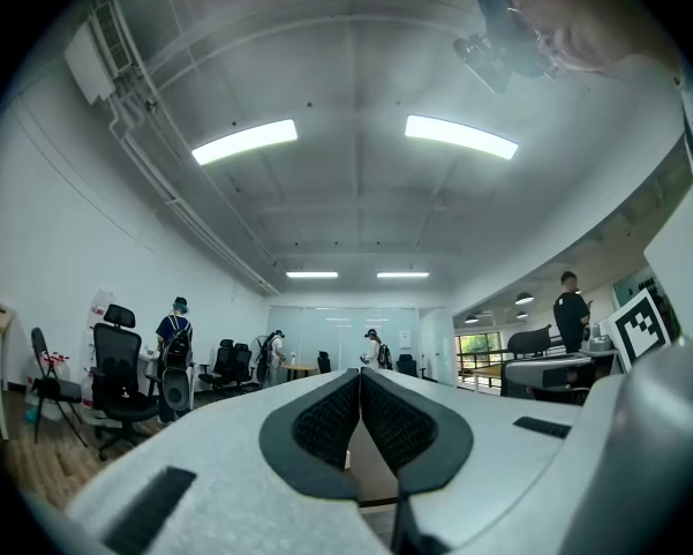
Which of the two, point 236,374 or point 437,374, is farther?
point 437,374

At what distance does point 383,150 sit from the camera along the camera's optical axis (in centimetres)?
227.6

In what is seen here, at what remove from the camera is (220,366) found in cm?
292.7

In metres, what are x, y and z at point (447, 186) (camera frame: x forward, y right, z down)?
(2.719, 1.841, -1.693)

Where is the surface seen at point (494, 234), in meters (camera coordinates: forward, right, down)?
(2.918, 3.062, -0.919)

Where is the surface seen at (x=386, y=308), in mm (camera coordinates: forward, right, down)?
(4780, 1136, 879)

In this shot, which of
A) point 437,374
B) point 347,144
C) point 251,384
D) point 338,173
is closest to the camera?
point 347,144

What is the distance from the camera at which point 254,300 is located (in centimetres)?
463.7

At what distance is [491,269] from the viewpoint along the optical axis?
3.06 metres

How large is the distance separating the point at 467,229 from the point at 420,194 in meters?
1.69

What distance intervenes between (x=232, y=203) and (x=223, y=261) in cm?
127.1

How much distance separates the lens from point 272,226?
388.7 cm

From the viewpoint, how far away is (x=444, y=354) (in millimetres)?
4478

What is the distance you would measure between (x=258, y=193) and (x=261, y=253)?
1.82 meters

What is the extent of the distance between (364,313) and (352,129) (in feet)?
13.56

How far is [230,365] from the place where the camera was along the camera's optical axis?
3145mm

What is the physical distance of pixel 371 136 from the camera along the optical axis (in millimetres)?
2088

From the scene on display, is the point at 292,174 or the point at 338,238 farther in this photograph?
the point at 338,238

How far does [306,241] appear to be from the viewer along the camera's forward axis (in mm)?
4384

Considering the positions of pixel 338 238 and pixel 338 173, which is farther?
pixel 338 238

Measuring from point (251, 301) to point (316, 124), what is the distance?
4380 millimetres

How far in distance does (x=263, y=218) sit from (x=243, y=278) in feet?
5.51

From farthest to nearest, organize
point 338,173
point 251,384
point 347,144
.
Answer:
point 251,384 > point 338,173 > point 347,144
